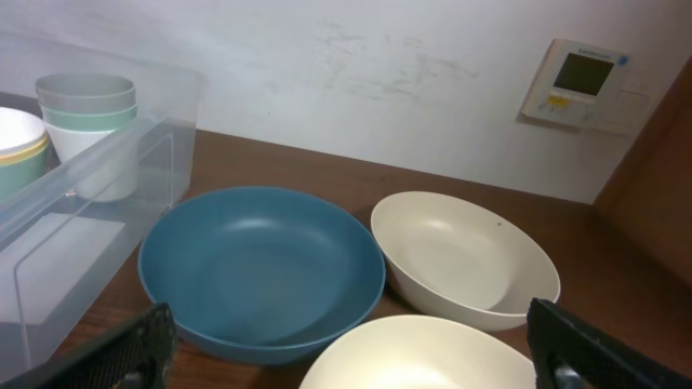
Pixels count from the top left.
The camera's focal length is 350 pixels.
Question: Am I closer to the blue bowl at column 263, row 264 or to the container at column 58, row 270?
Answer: the container

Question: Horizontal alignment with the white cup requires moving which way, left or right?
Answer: left

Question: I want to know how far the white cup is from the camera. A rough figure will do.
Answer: 24 cm

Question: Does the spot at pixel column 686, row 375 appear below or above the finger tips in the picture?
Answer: below

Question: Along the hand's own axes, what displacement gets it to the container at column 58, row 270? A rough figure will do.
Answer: left by 18 cm, then down by 6 cm, then forward by 10 cm

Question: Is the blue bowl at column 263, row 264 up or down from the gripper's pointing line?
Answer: down

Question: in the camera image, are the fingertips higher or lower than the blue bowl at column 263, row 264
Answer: lower

